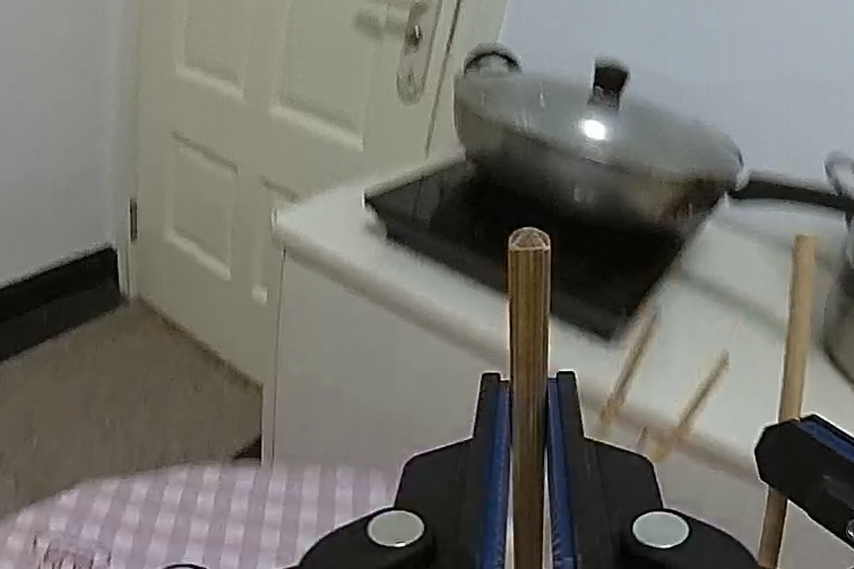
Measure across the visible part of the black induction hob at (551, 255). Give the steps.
Real size ≈ 28.2 cm
Opposite edges: (367, 192), (652, 290)
Size in pixels = √((652 − 367)² + (290 − 192)²) = 301 px
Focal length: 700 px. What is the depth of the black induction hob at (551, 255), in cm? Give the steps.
Depth = focal length × real size ÷ size in pixels = 700 × 28.2 ÷ 301 = 65.6 cm
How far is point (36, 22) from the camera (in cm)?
120.7
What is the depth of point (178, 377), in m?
1.44
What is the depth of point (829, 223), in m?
0.91
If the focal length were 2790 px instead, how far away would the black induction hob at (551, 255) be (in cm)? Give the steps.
Depth = focal length × real size ÷ size in pixels = 2790 × 28.2 ÷ 301 = 261.4 cm
